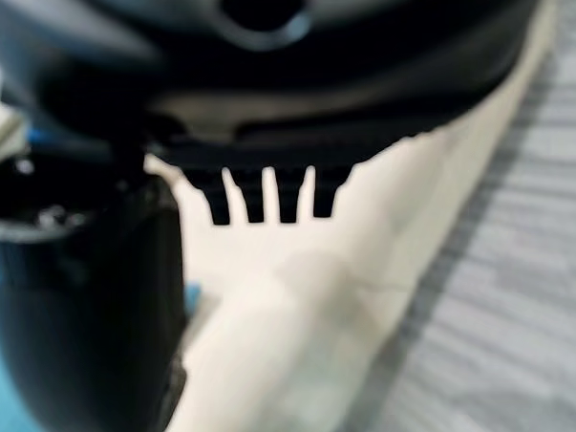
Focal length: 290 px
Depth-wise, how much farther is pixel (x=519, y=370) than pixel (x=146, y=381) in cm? 41.3 cm
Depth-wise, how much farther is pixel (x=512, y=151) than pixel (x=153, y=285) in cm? 65.1 cm
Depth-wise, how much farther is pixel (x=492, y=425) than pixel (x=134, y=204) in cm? 40.0 cm
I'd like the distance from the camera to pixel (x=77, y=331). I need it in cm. 6.5 cm
